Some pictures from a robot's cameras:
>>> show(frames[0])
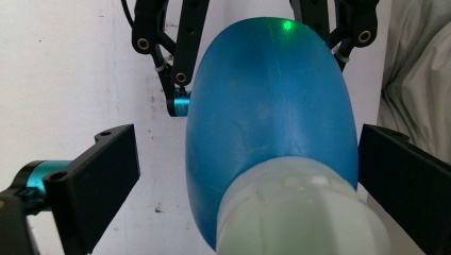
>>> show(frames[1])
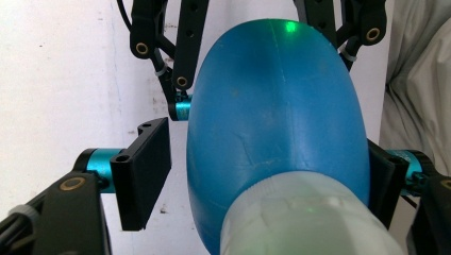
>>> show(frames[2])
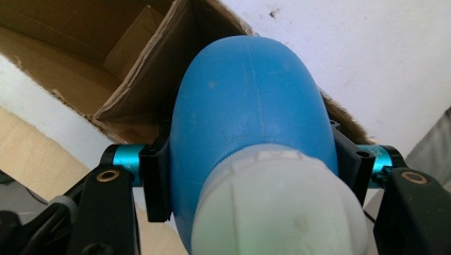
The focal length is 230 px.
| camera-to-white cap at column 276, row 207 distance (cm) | 5.3 |
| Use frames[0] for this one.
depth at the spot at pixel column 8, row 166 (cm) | 26.6 |
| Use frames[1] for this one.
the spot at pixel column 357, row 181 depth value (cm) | 6.6 |
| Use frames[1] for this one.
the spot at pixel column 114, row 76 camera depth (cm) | 25.3 |
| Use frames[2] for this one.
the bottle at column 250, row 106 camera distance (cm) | 7.8 |
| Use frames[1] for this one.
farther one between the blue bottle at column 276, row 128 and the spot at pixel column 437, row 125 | spot at pixel column 437, row 125 |
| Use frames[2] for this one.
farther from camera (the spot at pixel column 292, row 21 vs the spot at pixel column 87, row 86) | spot at pixel column 292, row 21 |
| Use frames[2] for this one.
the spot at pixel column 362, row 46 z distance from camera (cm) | 29.0 |
